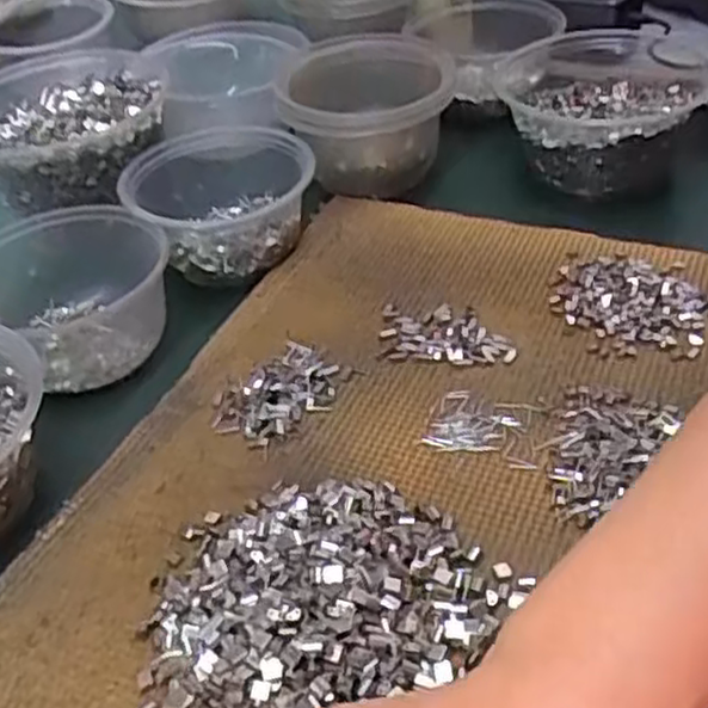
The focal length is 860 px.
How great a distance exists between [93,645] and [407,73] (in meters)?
0.422

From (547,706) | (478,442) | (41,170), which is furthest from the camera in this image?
(41,170)

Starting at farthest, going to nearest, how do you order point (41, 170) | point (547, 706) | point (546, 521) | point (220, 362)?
point (41, 170)
point (220, 362)
point (546, 521)
point (547, 706)

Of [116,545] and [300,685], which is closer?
[300,685]

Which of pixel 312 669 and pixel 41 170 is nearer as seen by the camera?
pixel 312 669

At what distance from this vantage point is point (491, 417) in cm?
40.0

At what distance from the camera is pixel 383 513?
0.358m

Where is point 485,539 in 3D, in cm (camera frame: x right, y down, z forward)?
(5.4, 7.5, 35.1)

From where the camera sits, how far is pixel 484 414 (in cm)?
40.2

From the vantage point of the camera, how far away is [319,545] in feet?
1.103

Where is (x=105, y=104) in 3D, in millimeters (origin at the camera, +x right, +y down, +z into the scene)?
(-165, -165, 574)

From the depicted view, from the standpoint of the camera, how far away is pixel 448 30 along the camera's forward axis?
2.206ft

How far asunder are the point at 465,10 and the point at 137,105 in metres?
0.284

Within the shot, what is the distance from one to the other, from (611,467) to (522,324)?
111 mm

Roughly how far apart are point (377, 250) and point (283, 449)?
16.3 cm

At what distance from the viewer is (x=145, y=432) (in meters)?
0.419

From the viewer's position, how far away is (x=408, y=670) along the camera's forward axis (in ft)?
0.987

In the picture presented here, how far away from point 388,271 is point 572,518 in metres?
0.196

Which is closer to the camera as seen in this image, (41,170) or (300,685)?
(300,685)

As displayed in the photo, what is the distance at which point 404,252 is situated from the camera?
1.669 ft

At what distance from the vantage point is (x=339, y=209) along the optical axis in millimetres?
567

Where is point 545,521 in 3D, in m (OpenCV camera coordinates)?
(0.079, 0.069, 0.355)

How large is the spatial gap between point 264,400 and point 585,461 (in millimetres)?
153
